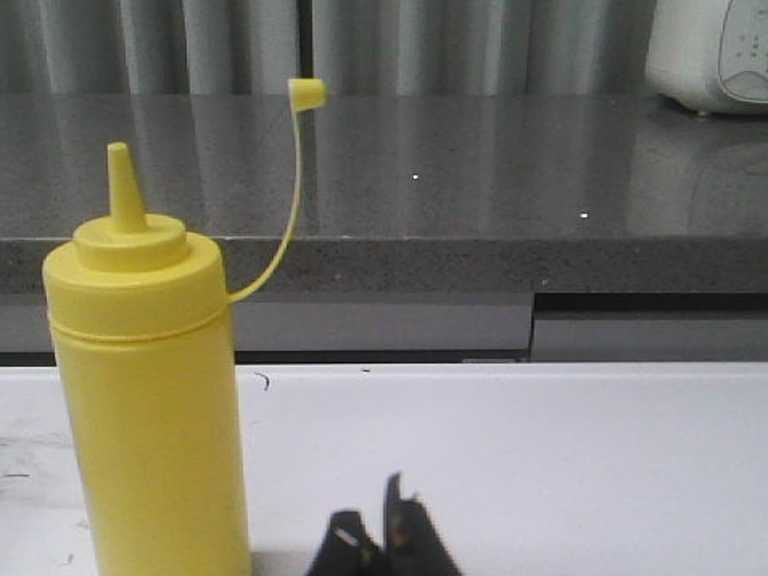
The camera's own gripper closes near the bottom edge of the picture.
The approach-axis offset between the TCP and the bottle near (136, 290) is 0.154 m.
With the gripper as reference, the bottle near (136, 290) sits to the left.
